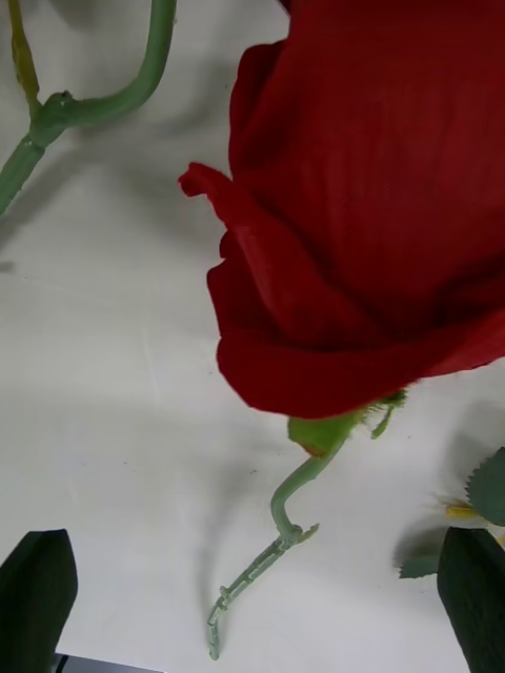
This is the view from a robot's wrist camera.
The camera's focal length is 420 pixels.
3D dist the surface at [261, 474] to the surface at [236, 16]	14 centimeters.
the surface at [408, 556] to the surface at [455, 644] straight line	8 centimeters.
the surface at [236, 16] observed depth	9 centimeters.
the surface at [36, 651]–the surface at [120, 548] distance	13 centimeters.
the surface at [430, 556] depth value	17 centimeters.
